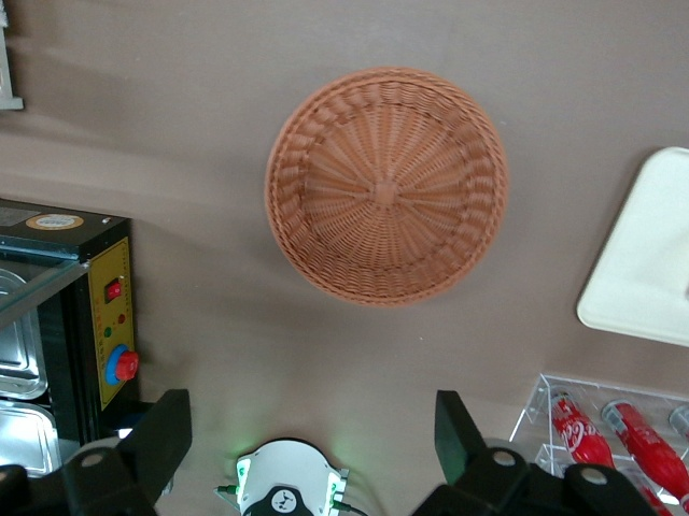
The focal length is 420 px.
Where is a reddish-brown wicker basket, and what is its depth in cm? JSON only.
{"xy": [385, 182], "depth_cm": 54.2}
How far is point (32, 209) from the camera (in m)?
0.559
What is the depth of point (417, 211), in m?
0.555
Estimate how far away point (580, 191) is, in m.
0.552
